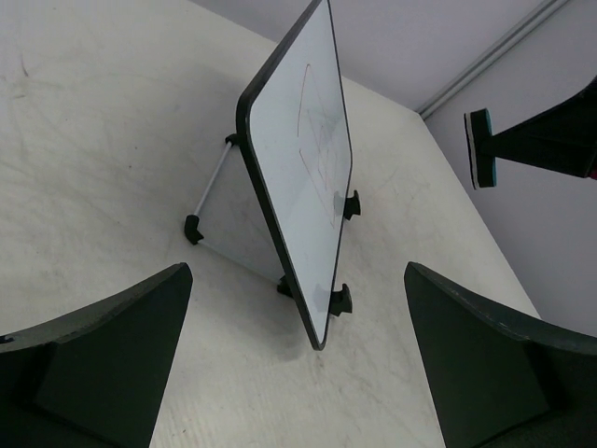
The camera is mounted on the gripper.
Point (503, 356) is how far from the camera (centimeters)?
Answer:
Approximately 7.9 centimeters
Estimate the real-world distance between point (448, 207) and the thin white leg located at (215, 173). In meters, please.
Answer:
Approximately 0.531 meters
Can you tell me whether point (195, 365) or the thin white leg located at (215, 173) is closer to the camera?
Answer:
Point (195, 365)
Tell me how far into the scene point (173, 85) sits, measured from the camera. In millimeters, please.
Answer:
Approximately 390 millimeters
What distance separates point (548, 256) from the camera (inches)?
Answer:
Approximately 30.5 inches
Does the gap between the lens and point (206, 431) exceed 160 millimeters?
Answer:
Yes
